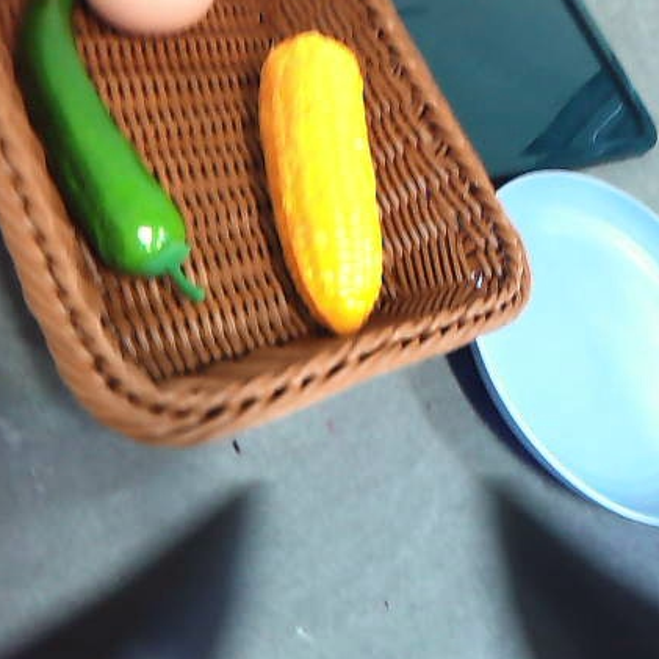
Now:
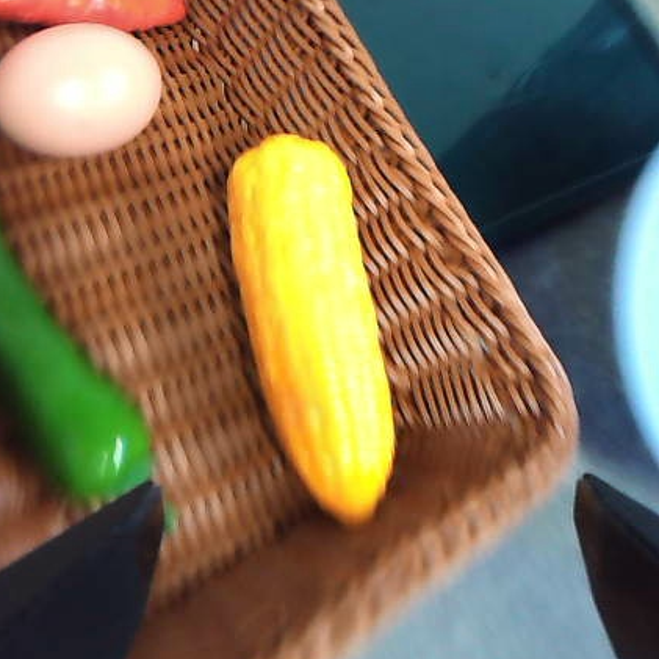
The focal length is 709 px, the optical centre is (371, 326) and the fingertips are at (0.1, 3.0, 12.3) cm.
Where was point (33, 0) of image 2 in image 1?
out of view
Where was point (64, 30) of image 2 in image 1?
out of view
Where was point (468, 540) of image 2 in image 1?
[439, 335]
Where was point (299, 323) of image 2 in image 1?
[314, 167]
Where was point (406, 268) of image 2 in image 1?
[401, 161]
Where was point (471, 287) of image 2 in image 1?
[454, 174]
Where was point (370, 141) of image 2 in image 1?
[380, 56]
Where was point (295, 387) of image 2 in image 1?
[307, 215]
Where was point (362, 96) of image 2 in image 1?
[377, 19]
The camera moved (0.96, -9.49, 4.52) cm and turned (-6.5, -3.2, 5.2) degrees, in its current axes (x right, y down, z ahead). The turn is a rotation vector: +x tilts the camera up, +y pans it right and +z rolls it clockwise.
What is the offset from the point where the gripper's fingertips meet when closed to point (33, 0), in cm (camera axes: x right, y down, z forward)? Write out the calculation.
In image 1: out of view, so can't triangulate
Estimated depth ≈ 25.8 cm
Right of the camera = (x − centre x) × depth ÷ focal length = (33 − 371) × 25.8 ÷ 709 = -12.3 cm
Down from the camera = (y − centre y) × depth ÷ focal length = (0 − 326) × 25.8 ÷ 709 = -11.9 cm
Offset = (right, down, depth) − fingertips = (-12.3, -11.9, 25.8) − (0.1, 3.0, 12.3) = (-12.4, -14.9, 13.5) cm
Between the fingers? no
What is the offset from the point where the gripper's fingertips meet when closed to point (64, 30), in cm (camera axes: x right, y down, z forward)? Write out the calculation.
In image 1: out of view, so can't triangulate
Estimated depth ≈ 25.4 cm
Right of the camera = (x − centre x) × depth ÷ focal length = (64 − 371) × 25.4 ÷ 709 = -11.0 cm
Down from the camera = (y − centre y) × depth ÷ focal length = (30 − 326) × 25.4 ÷ 709 = -10.6 cm
Offset = (right, down, depth) − fingertips = (-11.0, -10.6, 25.4) − (0.1, 3.0, 12.3) = (-11.1, -13.6, 13.1) cm
Between the fingers? no
